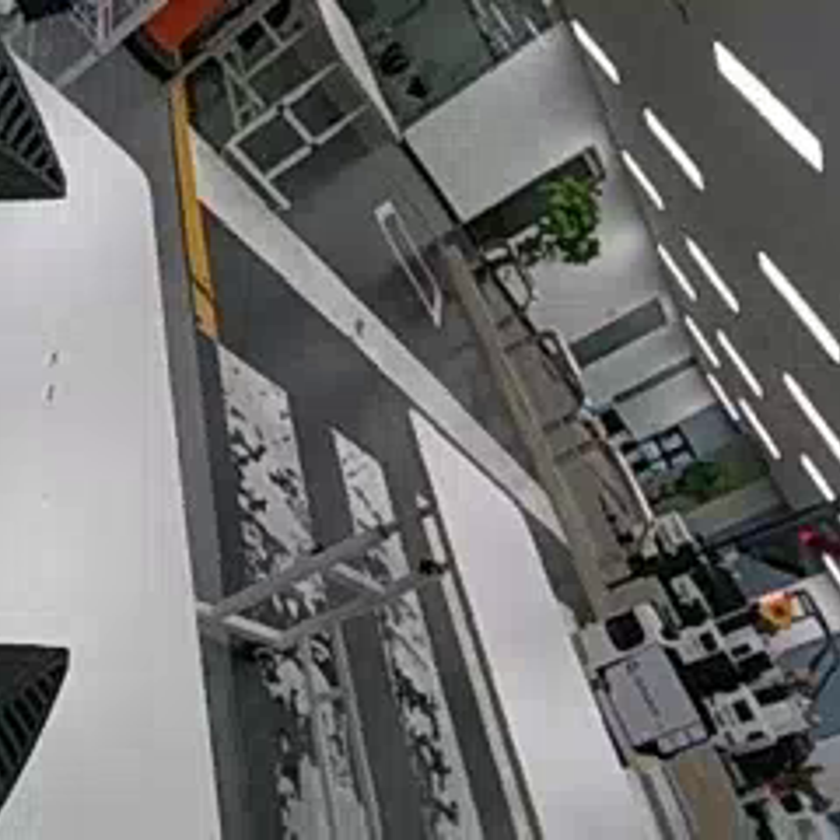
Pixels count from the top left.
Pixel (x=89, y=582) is 0.0 centimeters above the tabletop.
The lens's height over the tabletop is 36.6 centimeters.
